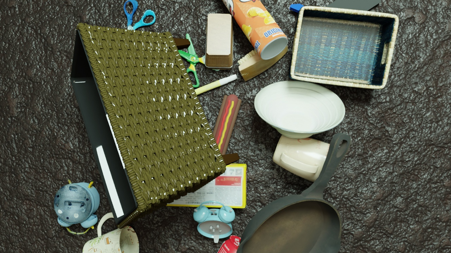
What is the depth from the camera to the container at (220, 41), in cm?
69.2
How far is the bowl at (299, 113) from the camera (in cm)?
65.9
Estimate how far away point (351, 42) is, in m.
0.623
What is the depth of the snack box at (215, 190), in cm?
70.8
